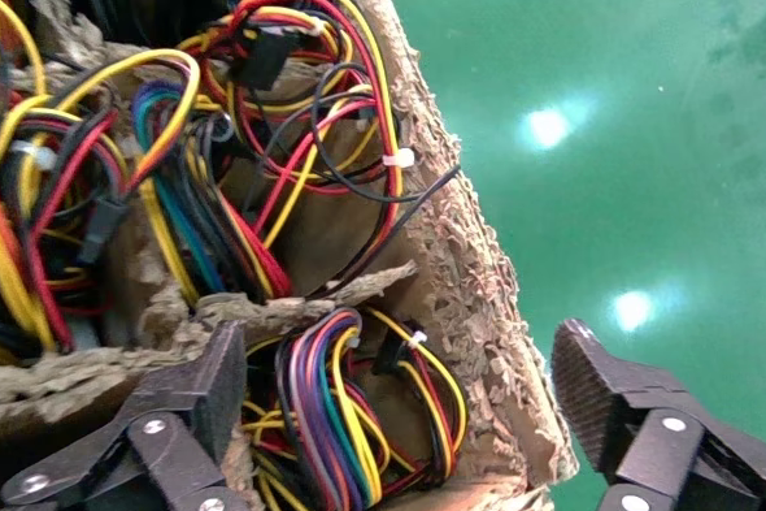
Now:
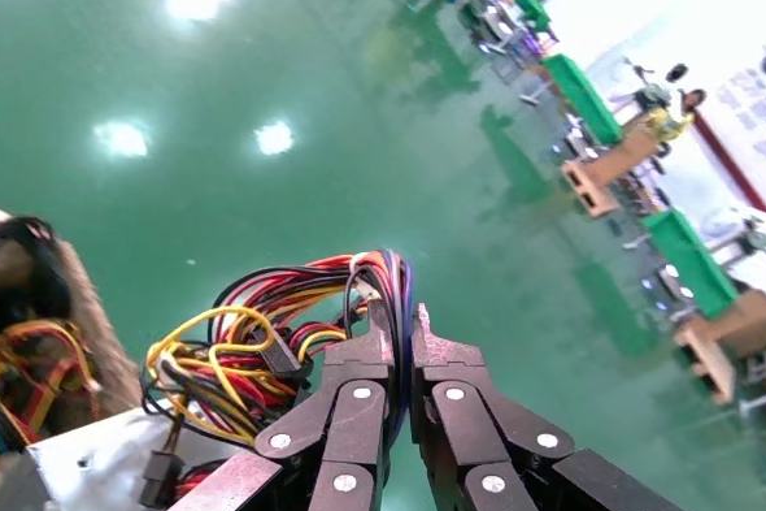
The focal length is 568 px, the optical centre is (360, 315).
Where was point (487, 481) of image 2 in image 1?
on the gripper
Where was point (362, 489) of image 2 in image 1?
on the gripper
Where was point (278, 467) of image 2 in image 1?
on the gripper
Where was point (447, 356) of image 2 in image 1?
moved
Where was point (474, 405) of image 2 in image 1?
on the gripper
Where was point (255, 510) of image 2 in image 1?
on the gripper
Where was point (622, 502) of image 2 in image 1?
on the gripper
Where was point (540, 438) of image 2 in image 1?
on the gripper
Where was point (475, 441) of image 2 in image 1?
on the gripper
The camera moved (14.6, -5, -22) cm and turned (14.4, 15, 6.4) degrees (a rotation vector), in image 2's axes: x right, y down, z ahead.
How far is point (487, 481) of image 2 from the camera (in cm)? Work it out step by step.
In image 1: it moves with the camera, so can't triangulate
Depth by eye: about 8.9 cm
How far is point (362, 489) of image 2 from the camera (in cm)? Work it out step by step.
In image 1: it moves with the camera, so can't triangulate
Depth by eye: about 8.8 cm
